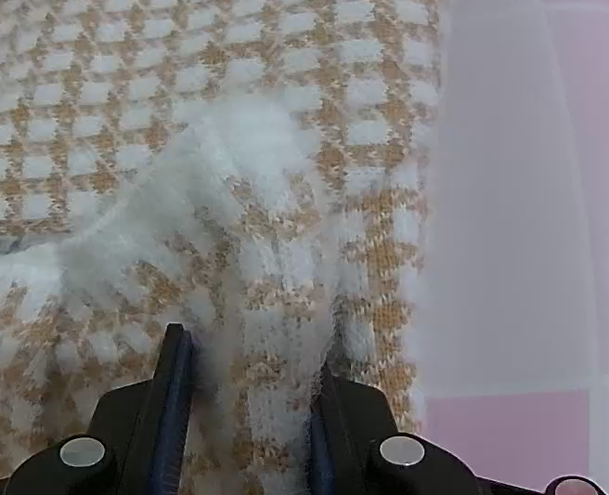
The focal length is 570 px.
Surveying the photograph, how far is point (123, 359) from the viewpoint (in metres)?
0.119

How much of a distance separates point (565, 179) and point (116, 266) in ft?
0.353

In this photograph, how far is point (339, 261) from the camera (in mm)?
108

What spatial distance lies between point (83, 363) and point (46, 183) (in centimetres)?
4.3

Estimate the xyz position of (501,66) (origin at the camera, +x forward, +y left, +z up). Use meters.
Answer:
(0.140, -0.053, 0.047)

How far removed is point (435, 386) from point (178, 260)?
0.202 ft

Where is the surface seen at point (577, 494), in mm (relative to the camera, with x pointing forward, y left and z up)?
(71, -40, -36)

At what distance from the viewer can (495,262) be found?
5.05 inches

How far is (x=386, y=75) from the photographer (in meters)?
0.118

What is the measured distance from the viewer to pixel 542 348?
0.122 meters

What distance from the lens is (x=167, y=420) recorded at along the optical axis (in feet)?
0.290

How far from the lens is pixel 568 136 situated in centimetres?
13.4

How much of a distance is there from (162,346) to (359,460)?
0.044 metres

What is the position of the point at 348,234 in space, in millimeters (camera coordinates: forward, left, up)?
(110, -8, 2)

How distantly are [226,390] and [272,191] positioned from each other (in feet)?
0.123

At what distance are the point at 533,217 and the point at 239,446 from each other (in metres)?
0.084

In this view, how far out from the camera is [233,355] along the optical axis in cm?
10.0

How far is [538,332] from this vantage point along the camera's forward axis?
0.123 metres
